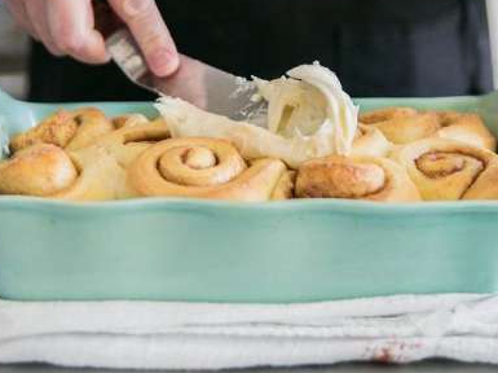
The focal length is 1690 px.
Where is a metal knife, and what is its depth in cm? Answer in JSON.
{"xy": [137, 71], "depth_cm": 104.3}
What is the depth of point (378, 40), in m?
1.335
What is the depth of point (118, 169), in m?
0.958
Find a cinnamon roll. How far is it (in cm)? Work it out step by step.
Pixel: (203, 171)
Opposite edges: (128, 167), (282, 176)
Size in the image = √((282 - 128)² + (176 - 167)²) = 154 px
Actual size ≈ 8.5 cm
Depth = focal length × actual size / size in the image = 1690 × 8.5 / 154 = 93.3 cm
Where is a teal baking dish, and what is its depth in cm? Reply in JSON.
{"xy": [246, 231], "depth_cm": 89.8}
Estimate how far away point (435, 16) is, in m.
1.371
